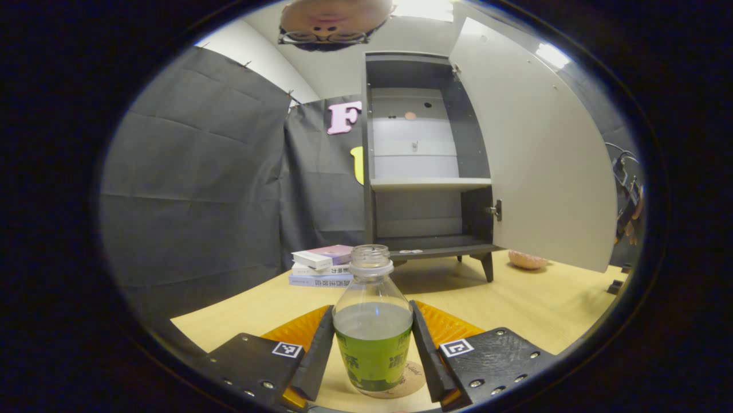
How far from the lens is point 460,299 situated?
1.266ft

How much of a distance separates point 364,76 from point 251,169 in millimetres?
816

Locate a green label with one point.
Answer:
(373, 360)

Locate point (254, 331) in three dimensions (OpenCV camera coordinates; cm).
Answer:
(-23.0, 28.8, 24.2)

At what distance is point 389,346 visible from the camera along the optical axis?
0.318 ft

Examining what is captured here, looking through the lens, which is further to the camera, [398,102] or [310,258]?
[398,102]

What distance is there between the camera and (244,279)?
0.750m

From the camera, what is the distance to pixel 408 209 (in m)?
0.712

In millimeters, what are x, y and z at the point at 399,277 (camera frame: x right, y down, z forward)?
(121, 279, 611)

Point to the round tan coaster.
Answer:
(408, 384)

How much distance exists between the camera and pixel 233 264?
2.348 ft

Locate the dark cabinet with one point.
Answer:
(426, 172)

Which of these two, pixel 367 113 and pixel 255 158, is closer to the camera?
pixel 367 113

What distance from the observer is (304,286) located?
52.4cm

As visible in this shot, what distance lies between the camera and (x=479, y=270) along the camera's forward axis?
22.10 inches

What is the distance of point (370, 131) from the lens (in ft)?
1.742

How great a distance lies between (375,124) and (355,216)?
22.13 inches

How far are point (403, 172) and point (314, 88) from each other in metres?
2.855

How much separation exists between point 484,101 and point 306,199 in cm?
102.7

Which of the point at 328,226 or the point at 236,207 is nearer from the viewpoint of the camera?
the point at 236,207
